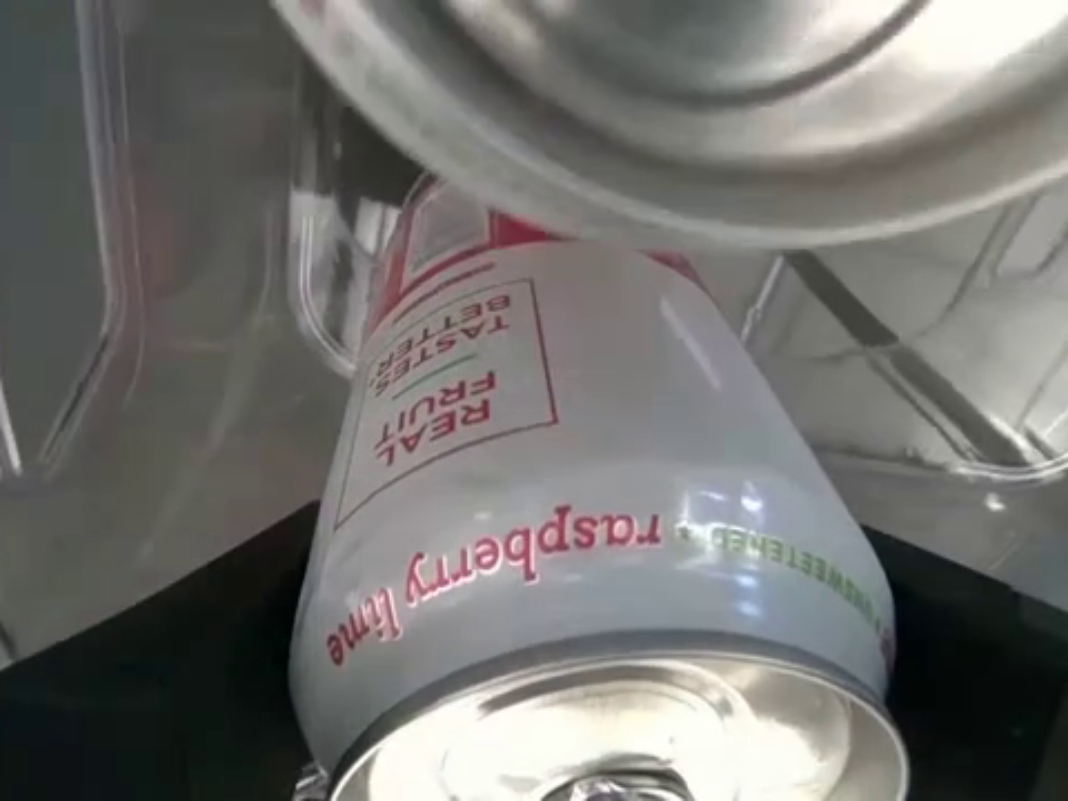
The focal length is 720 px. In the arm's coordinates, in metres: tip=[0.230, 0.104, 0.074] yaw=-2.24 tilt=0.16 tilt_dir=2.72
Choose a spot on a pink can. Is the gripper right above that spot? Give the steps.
Pink can: at (577, 559)
Spot straight below the gripper: (581, 534)
Gap right in the picture ≈ -0.005 m
Gap up in the picture ≈ 0.026 m (measured in the arm's xy plane; from this camera angle, the point appears below the landing spot)
Picture right, in the arm's axes = (cos(yaw), sin(yaw)) = (cos(-2.24), sin(-2.24)) = (-0.620, -0.784)
Picture up, in the arm's axes = (-sin(yaw), cos(yaw)) = (0.784, -0.620)
Move = gap right × picture right + gap up × picture up = -0.005 × (-0.620, -0.784) + 0.026 × (0.784, -0.620) = (0.023, -0.012) m
New position = tip + move = (0.230, 0.104) + (0.023, -0.012) = (0.253, 0.092) m
Distance to move = √(0.023² + (-0.012)²) = 0.026 m
Lined up (within 0.02 m)? 0.026 ≥ 0.02, so no
